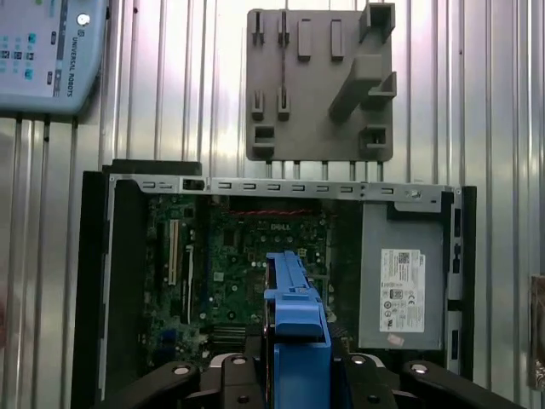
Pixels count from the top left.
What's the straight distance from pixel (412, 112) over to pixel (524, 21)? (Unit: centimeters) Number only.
22.2
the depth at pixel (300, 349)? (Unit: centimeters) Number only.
12.6
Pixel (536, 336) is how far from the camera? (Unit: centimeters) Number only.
47.5
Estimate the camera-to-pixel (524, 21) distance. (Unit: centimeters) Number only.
50.0
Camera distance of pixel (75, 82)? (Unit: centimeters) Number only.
44.8
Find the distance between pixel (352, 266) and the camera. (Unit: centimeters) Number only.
34.9
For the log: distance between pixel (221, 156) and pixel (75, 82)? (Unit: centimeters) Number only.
21.7
